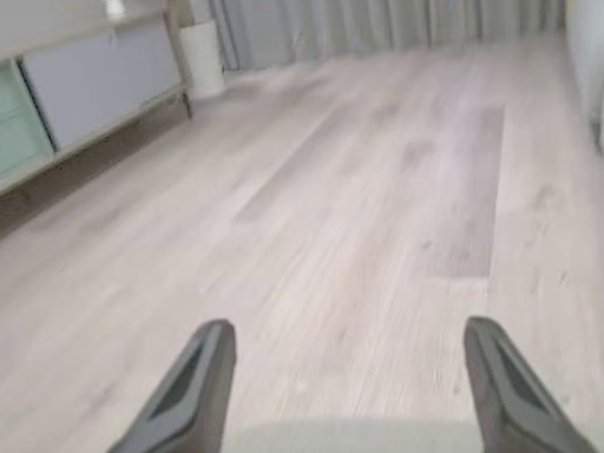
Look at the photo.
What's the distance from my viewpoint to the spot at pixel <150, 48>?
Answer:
2.62 m
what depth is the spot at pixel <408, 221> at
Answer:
1.43 m
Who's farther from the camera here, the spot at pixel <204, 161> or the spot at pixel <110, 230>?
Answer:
the spot at pixel <204, 161>
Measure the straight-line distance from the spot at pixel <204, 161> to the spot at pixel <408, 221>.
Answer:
1.02 m
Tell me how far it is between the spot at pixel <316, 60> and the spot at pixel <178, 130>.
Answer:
1.31 m
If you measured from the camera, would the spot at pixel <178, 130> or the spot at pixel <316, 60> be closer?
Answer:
the spot at pixel <178, 130>
